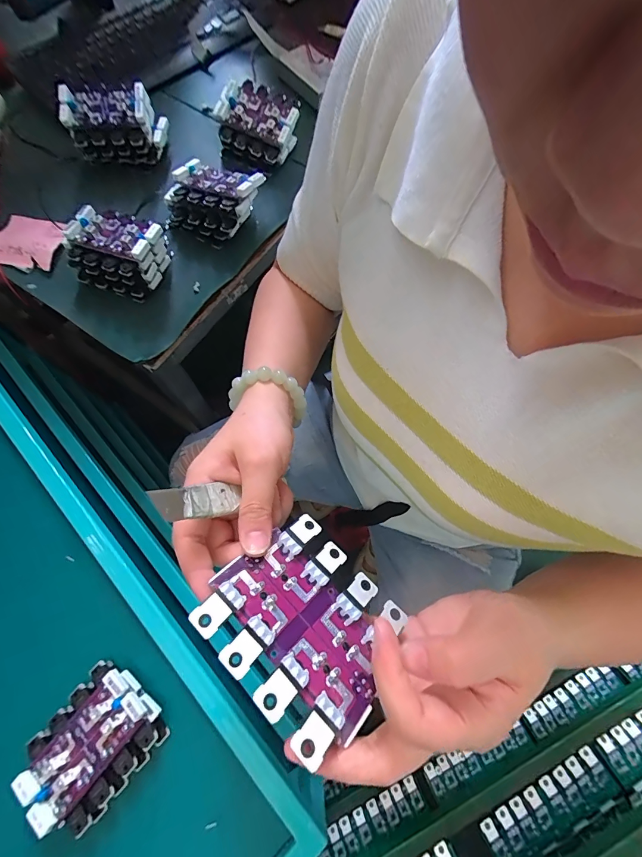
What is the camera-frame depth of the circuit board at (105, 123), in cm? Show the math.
Opposite edges: (59, 120), (168, 121)
Actual size parallel to the image plane ≈ 15.7 cm
Apparent size = sqrt((168 - 59)^2 + (121 - 120)^2) = 109 px
Focal length ≈ 360 px
Depth = focal length * actual size / apparent size = 360 * 15.7 / 109 = 51.9 cm
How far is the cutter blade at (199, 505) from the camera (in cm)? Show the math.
Opposite edges: (151, 502), (241, 491)
Actual size parallel to the image plane ≈ 5.4 cm
Apparent size = sqrt((241 - 151)^2 + (502 - 491)^2) = 91 px
Depth = focal length * actual size / apparent size = 360 * 5.4 / 91 = 21.4 cm
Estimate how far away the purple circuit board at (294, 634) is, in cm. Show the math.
Opposite edges: (310, 515), (310, 773)
Actual size parallel to the image plane ≈ 14.5 cm
Apparent size = 773 - 515 = 258 px
Depth = focal length * actual size / apparent size = 360 * 14.5 / 258 = 20.2 cm
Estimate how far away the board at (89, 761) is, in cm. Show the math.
Opposite edges: (143, 688), (28, 824)
Actual size parallel to the image plane ≈ 16.0 cm
Apparent size = sqrt((143 - 28)^2 + (824 - 688)^2) = 178 px
Depth = focal length * actual size / apparent size = 360 * 16.0 / 178 = 32.4 cm
